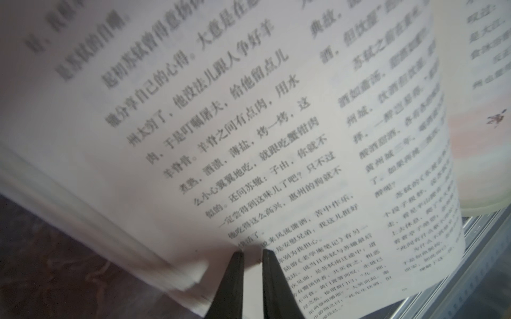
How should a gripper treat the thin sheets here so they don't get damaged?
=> Grip gently, without creasing or tearing them.
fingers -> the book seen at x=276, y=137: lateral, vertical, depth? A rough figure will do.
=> right 1 cm / up 6 cm / forward 0 cm
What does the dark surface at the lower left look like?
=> It is dark brown with a faint, uneven mottled pattern.
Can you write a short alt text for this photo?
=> An open book with pages of printed Chinese text, with dark gripper tips at the bottom edge.
